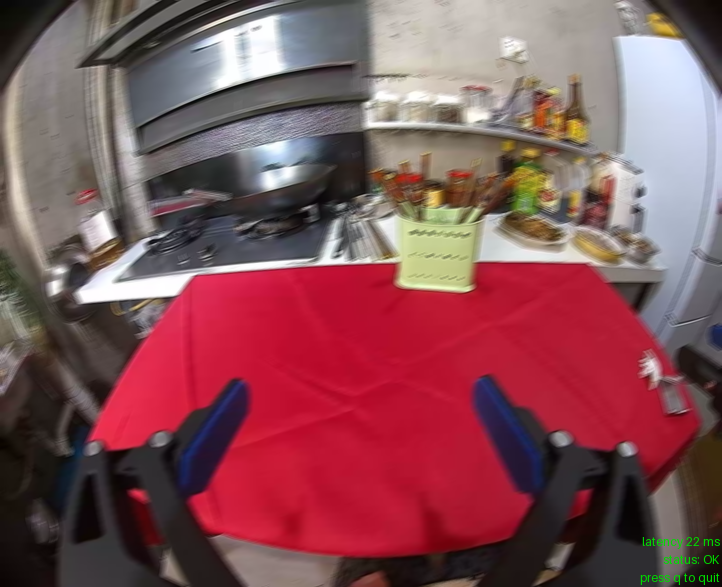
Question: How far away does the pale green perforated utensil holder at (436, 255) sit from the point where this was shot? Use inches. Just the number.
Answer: 17.6

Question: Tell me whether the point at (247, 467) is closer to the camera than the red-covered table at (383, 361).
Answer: Yes

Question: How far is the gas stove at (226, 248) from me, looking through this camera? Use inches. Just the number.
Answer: 26.9

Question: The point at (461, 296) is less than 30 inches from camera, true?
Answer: Yes

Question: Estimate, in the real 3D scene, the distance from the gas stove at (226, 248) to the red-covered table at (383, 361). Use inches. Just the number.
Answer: 22.0

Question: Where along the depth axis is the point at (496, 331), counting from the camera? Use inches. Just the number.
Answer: 15.2

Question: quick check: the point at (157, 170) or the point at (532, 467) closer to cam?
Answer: point at (532, 467)

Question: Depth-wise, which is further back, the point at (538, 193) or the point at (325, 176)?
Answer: point at (538, 193)

